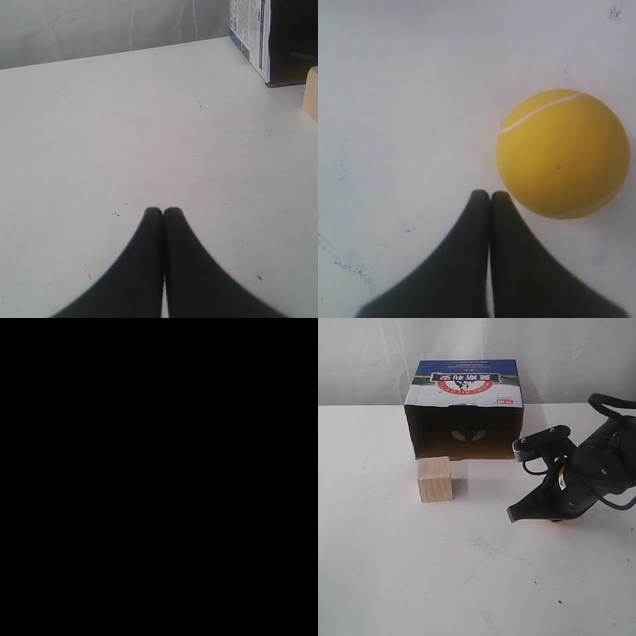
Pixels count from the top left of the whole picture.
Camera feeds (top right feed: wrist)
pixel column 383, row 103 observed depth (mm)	177
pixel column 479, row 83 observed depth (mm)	181
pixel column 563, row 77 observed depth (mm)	184
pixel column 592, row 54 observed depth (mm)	186
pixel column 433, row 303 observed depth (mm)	64
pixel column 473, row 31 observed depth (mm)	183
